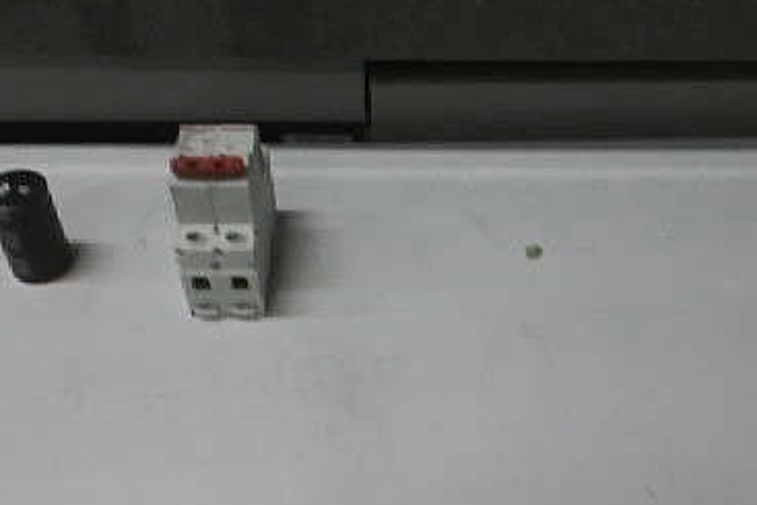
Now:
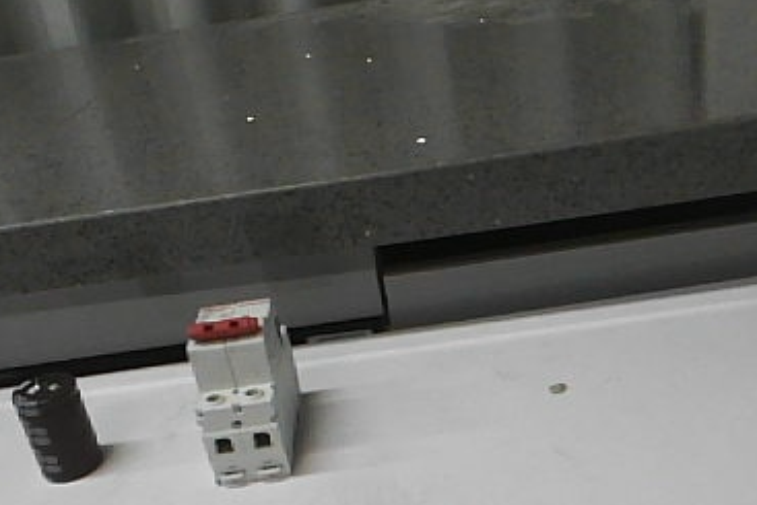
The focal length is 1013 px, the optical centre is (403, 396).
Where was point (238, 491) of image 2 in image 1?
[212, 326]
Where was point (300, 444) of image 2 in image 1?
[274, 277]
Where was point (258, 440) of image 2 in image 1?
[236, 282]
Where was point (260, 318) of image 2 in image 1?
[245, 156]
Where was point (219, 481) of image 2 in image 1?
[194, 313]
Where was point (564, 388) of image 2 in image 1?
[540, 252]
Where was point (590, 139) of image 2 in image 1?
out of view
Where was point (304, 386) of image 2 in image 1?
[280, 204]
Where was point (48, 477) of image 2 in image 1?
[17, 277]
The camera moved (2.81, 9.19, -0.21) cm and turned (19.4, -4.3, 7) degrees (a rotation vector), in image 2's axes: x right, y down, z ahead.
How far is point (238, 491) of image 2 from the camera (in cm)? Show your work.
Same point in image 1: (212, 326)
Lens distortion: small
With the camera's turn undone = (212, 326) rotated by (-19.4, 4.3, -7) degrees = (299, 694)
Parallax in y = 694 - 491 = 203 px
Pixels from centre = 694 - 396 = 298 px
Depth = (focal length · move down - pixels from centre · move ahead) / parallax = (1013 · 9.19 - 298 · (-0.21)) / 203 = (9309.47 - (-62.58)) / 203 = 9372.05 / 203 = 46.2 cm
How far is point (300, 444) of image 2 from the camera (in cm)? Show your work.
Same point in image 1: (274, 277)
Lens distortion: small
With the camera's turn undone = (274, 277) rotated by (-19.4, 4.3, -7) degrees = (357, 636)
Parallax in y = 636 - 444 = 192 px
Pixels from centre = 636 - 396 = 240 px
Depth = (focal length · move down - pixels from centre · move ahead) / parallax = (1013 · 9.19 - 240 · (-0.21)) / 192 = (9309.47 - (-50.4)) / 192 = 9359.87 / 192 = 48.7 cm
